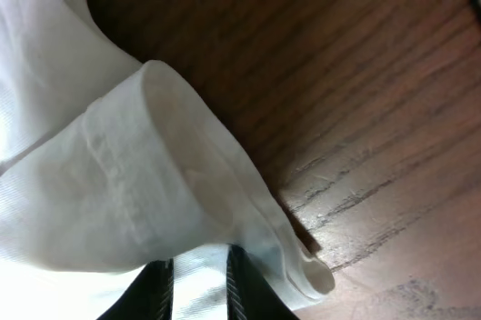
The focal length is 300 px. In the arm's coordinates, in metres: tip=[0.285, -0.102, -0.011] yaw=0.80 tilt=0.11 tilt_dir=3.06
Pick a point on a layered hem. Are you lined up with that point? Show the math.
Layered hem: pixel (123, 173)
Spot straight below the gripper: (200, 267)
Error right in the image ≈ -0.022 m
Error up in the image ≈ 0.033 m
Image right, in the arm's axes = (cos(yaw), sin(yaw)) = (cos(0.80), sin(0.80)) = (0.697, 0.717)
Image up, in the arm's axes = (-sin(yaw), cos(yaw)) = (-0.717, 0.697)
Move = error right × image right + error up × image up = -0.022 × (0.697, 0.717) + 0.033 × (-0.717, 0.697) = (-0.039, 0.007) m
Target = tip + move = (0.285, -0.102) + (-0.039, 0.007) = (0.246, -0.095) m
Distance to move = √((-0.039)² + 0.007²) = 0.040 m
Lined up (within 0.02 m)? 0.040 ≥ 0.02, so no
